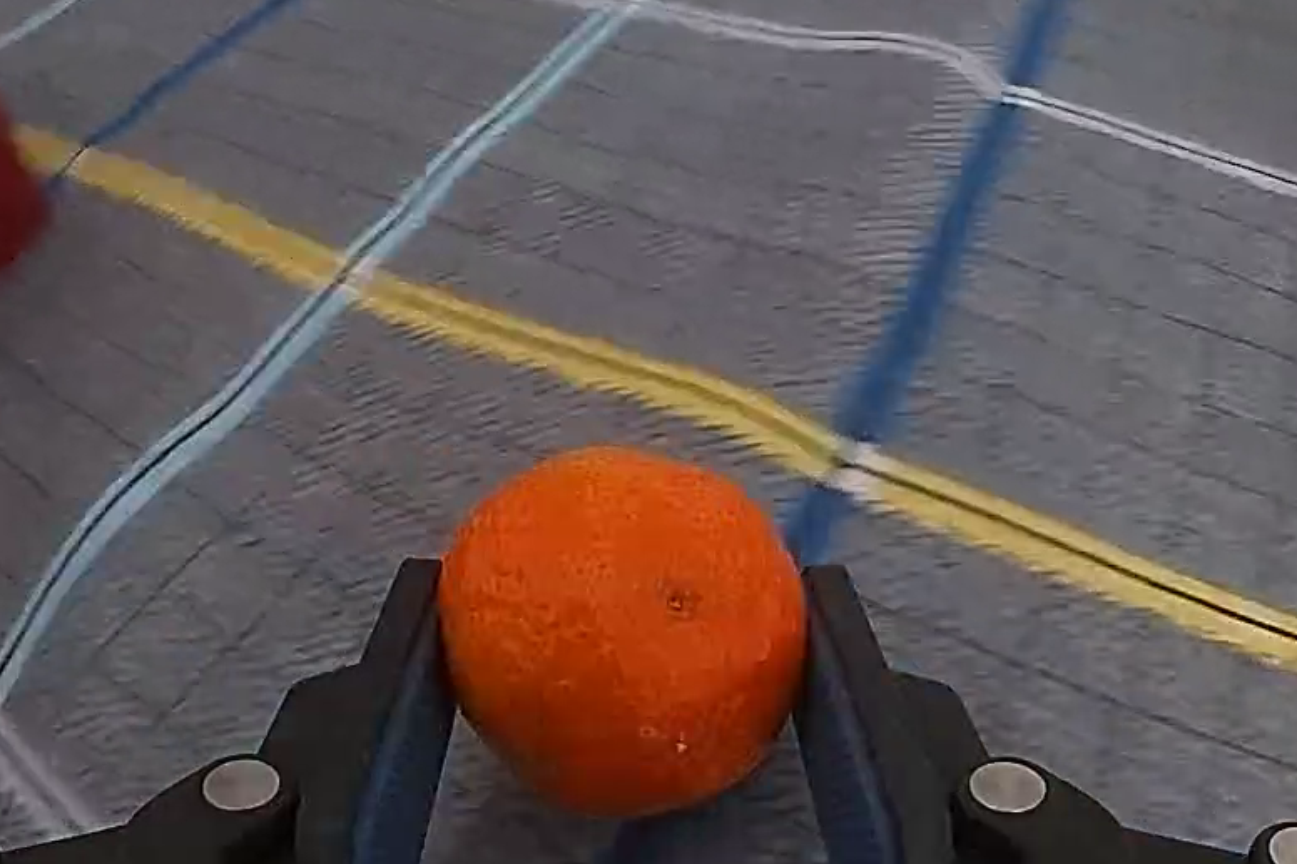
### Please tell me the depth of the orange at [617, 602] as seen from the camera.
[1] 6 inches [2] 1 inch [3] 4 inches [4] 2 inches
[3]

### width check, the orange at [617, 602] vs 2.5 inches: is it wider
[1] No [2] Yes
[1]

